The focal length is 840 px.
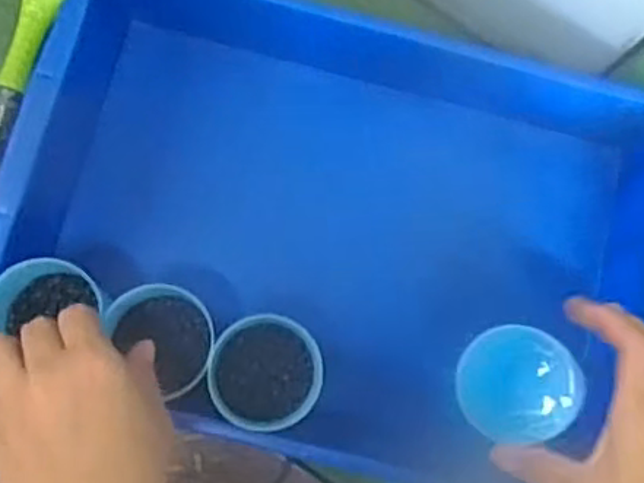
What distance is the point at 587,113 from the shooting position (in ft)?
1.815

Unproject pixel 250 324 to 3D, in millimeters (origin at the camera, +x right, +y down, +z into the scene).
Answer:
(-42, 49, 506)

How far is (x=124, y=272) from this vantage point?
57.9cm

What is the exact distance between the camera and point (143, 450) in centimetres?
39.7

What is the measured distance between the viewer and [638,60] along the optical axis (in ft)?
1.733

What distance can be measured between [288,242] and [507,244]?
0.517 feet

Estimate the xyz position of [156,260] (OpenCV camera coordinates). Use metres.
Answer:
(-0.112, 0.012, 0.586)

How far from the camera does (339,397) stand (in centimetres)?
60.5

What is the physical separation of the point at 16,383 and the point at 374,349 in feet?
0.871

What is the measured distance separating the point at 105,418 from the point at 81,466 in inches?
0.91

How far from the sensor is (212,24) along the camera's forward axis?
21.97 inches

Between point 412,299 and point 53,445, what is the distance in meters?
0.292

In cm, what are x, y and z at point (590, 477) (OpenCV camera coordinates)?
(13.5, 11.8, 42.2)

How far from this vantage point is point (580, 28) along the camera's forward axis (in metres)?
0.537

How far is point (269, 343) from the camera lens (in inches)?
20.46

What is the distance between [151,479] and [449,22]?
1.299 feet

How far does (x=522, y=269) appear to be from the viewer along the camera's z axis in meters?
0.598
